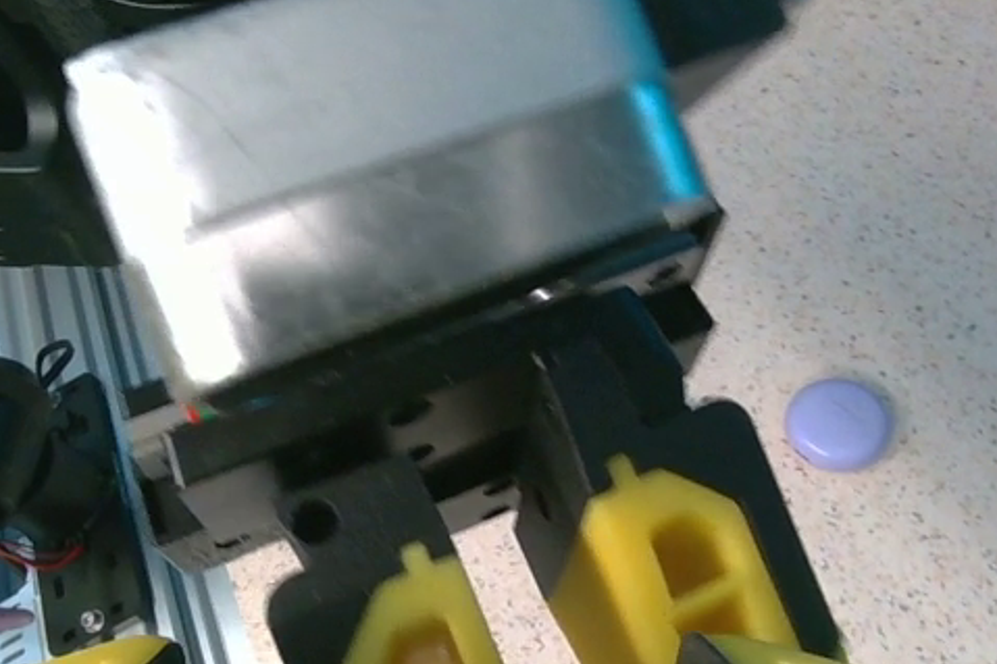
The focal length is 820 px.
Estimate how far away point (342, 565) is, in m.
0.104
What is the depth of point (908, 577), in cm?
38.5
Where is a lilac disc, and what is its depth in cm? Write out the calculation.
Pixel: (839, 421)
Endpoints: (841, 375), (841, 471)
Size in pixels = 471 - 375 = 96 px
True size: about 5.0 cm
Depth = focal length * true size / size in pixels = 820 * 5.0 / 96 = 42.7 cm
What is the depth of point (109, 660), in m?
0.082
